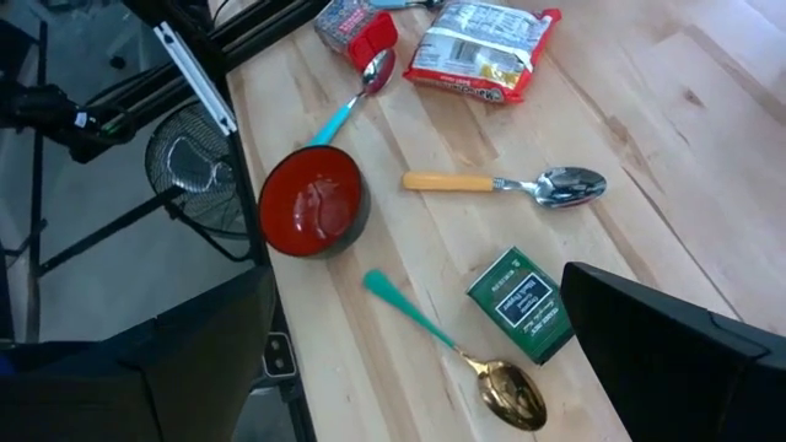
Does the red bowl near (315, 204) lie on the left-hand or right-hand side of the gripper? Left.
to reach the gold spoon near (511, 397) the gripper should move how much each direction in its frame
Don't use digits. Right by eighty-two millimetres, down by one hundred eighty-one millimetres and forward by one hundred forty-two millimetres.
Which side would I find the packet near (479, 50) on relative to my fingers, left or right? Right.
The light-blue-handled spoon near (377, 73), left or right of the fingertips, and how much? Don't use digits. Left by twenty-six millimetres.
